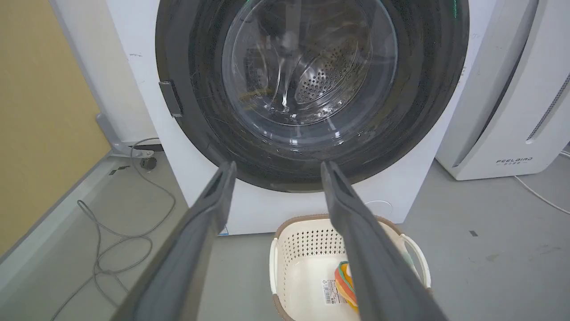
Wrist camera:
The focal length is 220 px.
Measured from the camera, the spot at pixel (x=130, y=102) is 93 cm away.
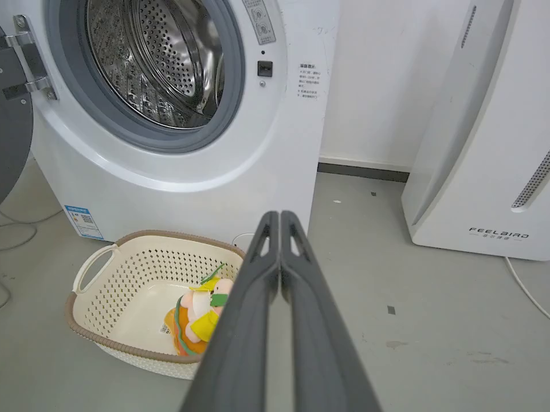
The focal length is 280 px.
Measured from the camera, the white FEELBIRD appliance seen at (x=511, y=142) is 55 cm away.
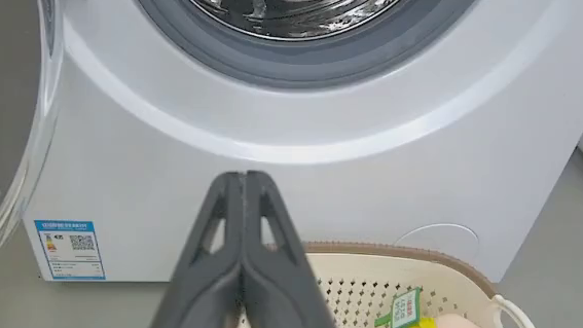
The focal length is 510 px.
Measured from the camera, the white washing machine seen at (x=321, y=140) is 54 cm away.
